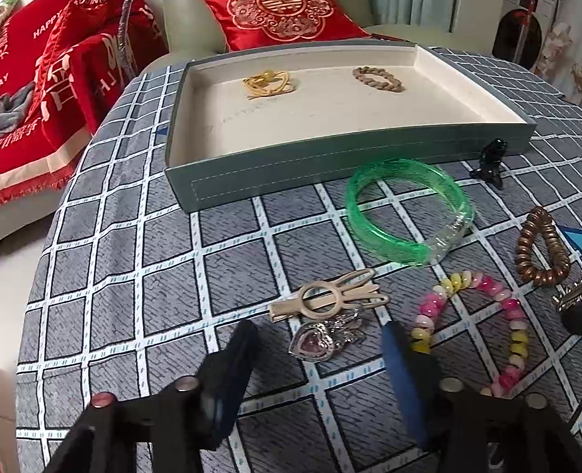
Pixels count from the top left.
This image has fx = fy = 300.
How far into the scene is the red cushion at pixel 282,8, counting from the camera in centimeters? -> 66.9
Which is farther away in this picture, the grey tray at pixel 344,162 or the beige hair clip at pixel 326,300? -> grey tray
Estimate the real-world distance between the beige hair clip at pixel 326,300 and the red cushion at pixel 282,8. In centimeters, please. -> 87.2
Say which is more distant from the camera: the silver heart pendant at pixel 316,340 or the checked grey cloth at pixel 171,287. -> checked grey cloth
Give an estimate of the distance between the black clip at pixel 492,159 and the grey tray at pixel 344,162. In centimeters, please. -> 10.9
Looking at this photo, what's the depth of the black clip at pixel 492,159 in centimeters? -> 16.9
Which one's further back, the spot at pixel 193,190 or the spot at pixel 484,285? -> spot at pixel 193,190
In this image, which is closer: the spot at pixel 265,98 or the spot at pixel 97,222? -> spot at pixel 97,222
